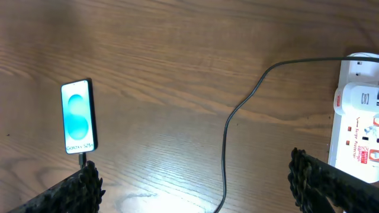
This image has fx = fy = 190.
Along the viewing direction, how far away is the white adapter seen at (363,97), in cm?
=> Looks like 27.2cm.
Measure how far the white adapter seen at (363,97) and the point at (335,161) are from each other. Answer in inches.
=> I'd say 4.2in.
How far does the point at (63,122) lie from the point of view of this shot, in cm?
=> Roughly 42.5cm.
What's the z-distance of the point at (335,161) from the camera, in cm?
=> Close to 30.4cm.
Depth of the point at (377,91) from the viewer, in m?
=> 0.269m or so.
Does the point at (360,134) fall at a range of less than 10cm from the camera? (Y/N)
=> N
